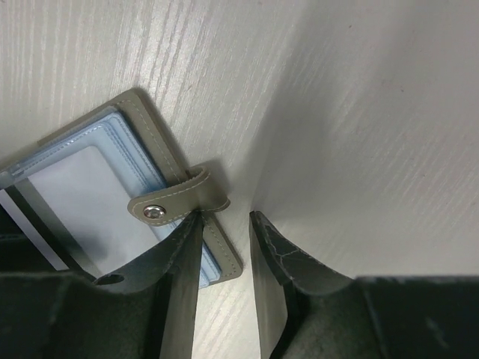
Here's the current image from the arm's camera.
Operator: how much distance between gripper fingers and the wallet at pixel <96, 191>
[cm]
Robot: roughly 6.0 centimetres
